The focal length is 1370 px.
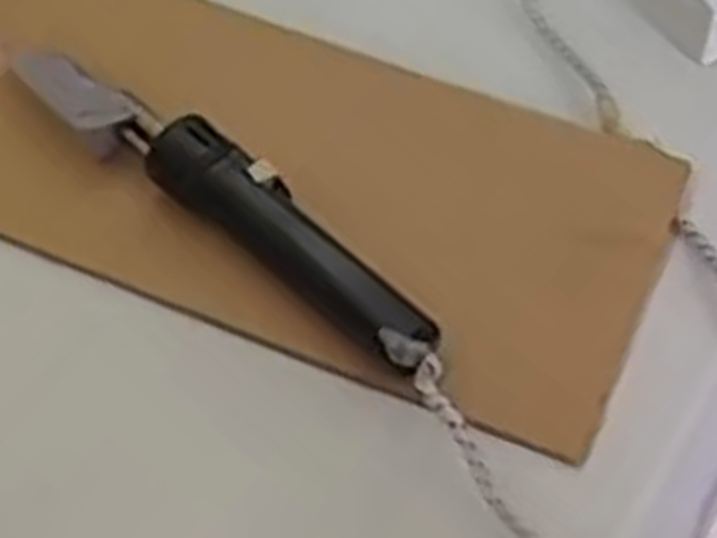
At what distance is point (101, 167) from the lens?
660mm

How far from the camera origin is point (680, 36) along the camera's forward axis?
30.32 inches

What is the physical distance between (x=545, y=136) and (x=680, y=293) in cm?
11.1

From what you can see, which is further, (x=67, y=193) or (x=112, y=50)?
(x=112, y=50)

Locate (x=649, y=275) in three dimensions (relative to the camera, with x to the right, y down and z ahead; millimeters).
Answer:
(144, 3, 672)

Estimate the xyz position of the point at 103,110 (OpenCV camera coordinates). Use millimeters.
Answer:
(-126, -78, 677)

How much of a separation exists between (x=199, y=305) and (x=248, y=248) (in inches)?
1.38

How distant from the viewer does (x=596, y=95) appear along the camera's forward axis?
29.12 inches

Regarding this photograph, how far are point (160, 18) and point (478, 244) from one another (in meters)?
0.225

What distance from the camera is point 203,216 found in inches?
25.45

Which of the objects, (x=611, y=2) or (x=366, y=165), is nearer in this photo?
(x=366, y=165)

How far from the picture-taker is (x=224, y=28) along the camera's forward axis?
0.752 meters

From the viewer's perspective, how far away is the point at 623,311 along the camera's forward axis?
0.677 m

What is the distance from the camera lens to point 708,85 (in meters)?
0.761

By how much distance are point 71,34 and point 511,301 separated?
0.290 metres

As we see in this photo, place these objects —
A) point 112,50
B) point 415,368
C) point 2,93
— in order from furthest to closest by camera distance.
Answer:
point 112,50
point 2,93
point 415,368

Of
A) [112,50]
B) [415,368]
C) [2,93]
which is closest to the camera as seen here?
[415,368]

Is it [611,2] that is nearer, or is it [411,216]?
[411,216]

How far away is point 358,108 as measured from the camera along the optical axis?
70.6 cm

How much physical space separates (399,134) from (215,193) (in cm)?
10.8

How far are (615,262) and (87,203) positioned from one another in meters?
0.259

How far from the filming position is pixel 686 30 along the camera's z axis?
2.512 feet

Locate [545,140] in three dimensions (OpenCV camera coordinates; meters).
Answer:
(0.094, -0.065, 0.689)
